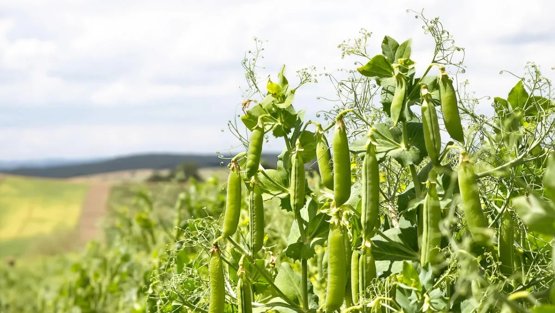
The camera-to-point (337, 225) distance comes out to 23.3 inches.
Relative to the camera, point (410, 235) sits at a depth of 24.9 inches.
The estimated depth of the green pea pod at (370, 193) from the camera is 23.3 inches.
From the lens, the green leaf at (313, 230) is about 26.6 inches away.
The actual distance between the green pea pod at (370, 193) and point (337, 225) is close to 1.4 inches.
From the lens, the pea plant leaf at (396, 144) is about 25.0 inches away.
